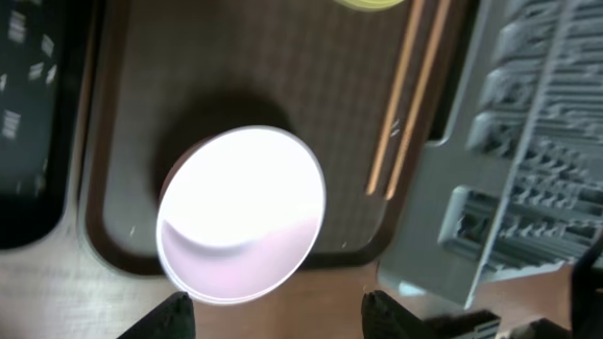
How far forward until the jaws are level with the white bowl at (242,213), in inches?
Around 6.2in.
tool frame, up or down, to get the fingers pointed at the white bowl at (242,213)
Down.
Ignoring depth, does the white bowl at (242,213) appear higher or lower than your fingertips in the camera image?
Higher.
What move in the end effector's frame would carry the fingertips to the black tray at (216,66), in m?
0.040m to the left, then 0.046m up, then 0.171m forward.
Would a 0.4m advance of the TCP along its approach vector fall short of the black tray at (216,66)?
No.
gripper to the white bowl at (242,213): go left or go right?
Left.
